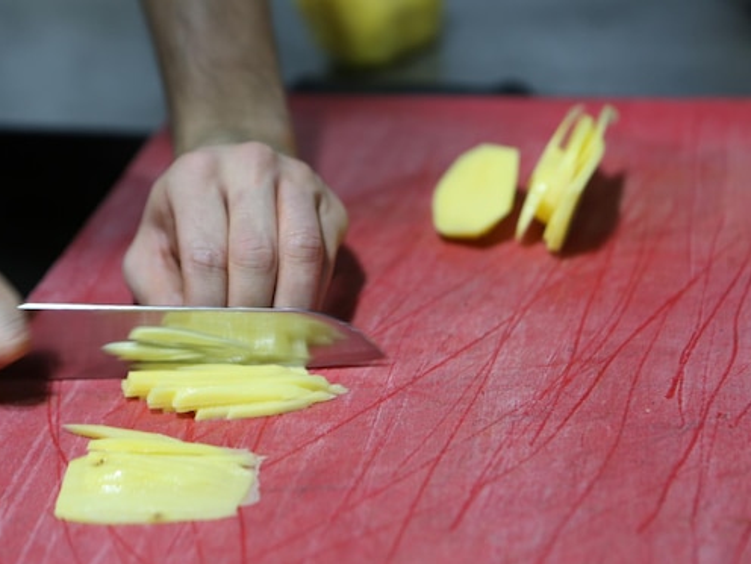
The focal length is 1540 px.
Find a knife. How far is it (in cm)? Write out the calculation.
Position in the image: (180, 340)
Edge pixels: (32, 340), (374, 343)
Size in pixels = √((374 - 32)² + (343 - 340)²) = 342 px
Real size ≈ 14.0 cm
Depth = focal length · real size / size in pixels = 1540 · 14.0 / 342 = 63.0 cm
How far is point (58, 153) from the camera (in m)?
0.945
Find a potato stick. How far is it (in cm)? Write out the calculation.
Position in the image: (261, 408)
Edge pixels: (196, 417), (333, 396)
Size in pixels = √((333 - 196)² + (417 - 396)²) = 139 px
Real size ≈ 5.5 cm
Depth = focal length · real size / size in pixels = 1540 · 5.5 / 139 = 60.9 cm
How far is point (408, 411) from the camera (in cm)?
60.9
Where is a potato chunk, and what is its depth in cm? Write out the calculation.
Position in the image: (564, 175)
Edge pixels: (521, 238), (604, 106)
Size in pixels = √((604 - 521)² + (238 - 106)²) = 156 px
Real size ≈ 7.2 cm
Depth = focal length · real size / size in pixels = 1540 · 7.2 / 156 = 71.1 cm
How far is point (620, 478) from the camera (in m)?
0.569
